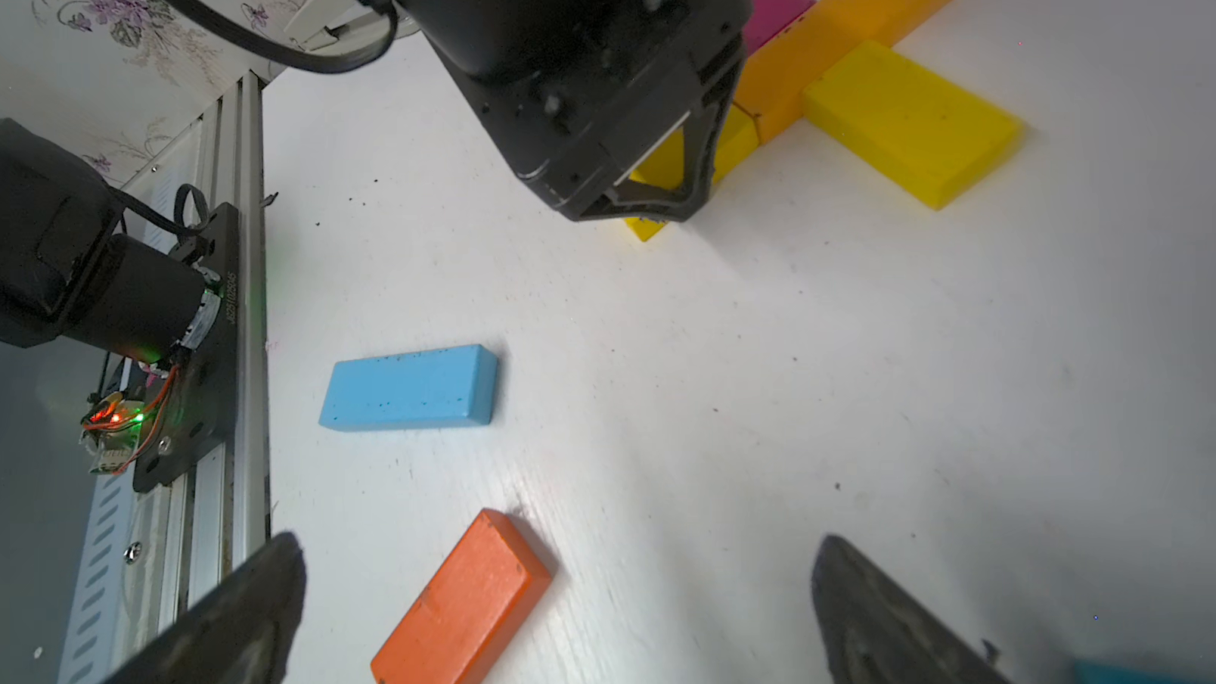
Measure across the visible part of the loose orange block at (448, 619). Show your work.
Actual size ~ 3.2 cm
Edge pixels: (417, 598), (500, 656)
Size in the image = sqrt((500 - 417)**2 + (656 - 598)**2) = 101 px
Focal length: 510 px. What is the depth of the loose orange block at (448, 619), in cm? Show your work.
Distance = focal length * actual size / size in the image = 510 * 3.2 / 101 = 16.2 cm
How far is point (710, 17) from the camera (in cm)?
11.6
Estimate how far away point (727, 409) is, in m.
0.166
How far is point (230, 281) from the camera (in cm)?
34.5
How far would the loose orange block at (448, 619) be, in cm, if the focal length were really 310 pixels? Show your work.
Distance = focal length * actual size / size in the image = 310 * 3.2 / 101 = 9.8 cm
